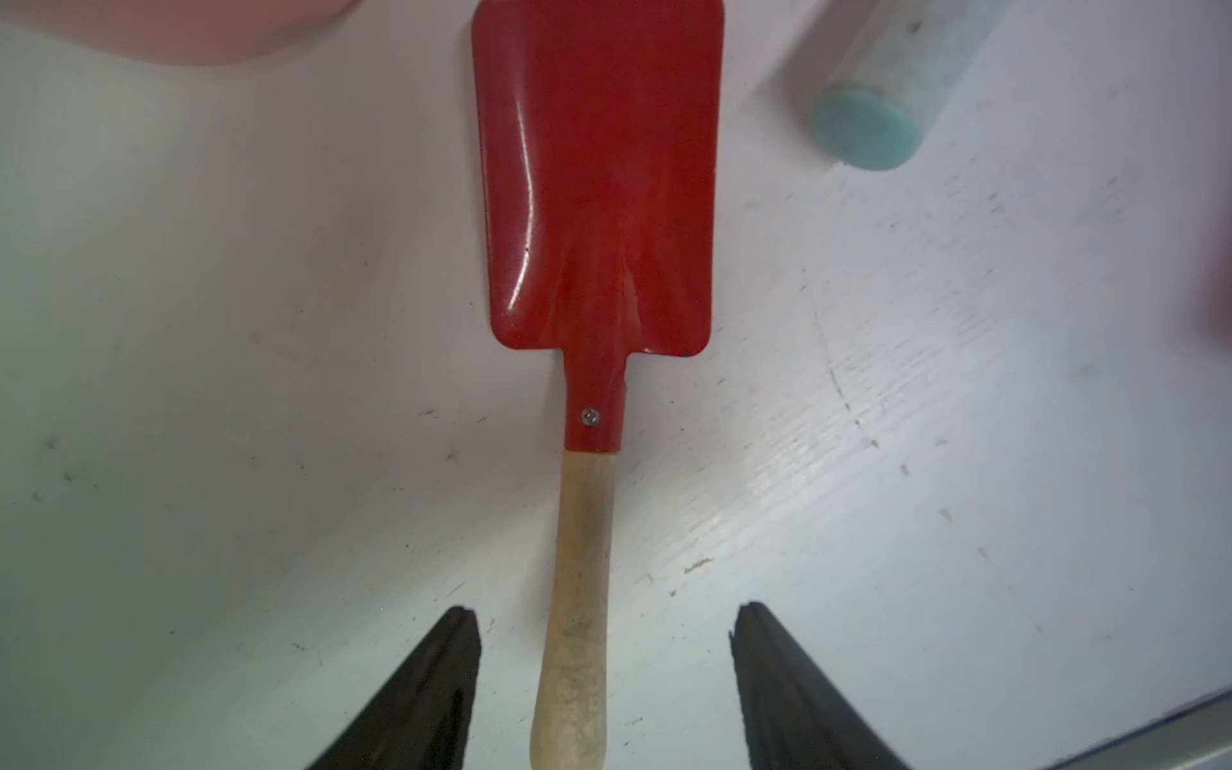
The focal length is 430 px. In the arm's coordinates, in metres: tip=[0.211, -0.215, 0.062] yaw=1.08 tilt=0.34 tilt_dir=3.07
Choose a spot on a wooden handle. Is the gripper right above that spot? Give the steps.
Wooden handle: at (579, 566)
Spot straight below the gripper: (631, 511)
Error right in the picture ≈ -0.012 m
Error up in the picture ≈ -0.004 m
Picture right, in the arm's axes = (cos(yaw), sin(yaw)) = (cos(1.08), sin(1.08)) = (0.471, 0.882)
Picture up, in the arm's axes = (-sin(yaw), cos(yaw)) = (-0.882, 0.471)
Move = error right × picture right + error up × picture up = -0.012 × (0.471, 0.882) + (-0.004) × (-0.882, 0.471) = (-0.002, -0.012) m
Target = tip + move = (0.211, -0.215) + (-0.002, -0.012) = (0.209, -0.227) m
Distance to move = √((-0.002)² + (-0.012)²) = 0.012 m
Lined up (within 0.02 m)? 0.012 < 0.02, so yes
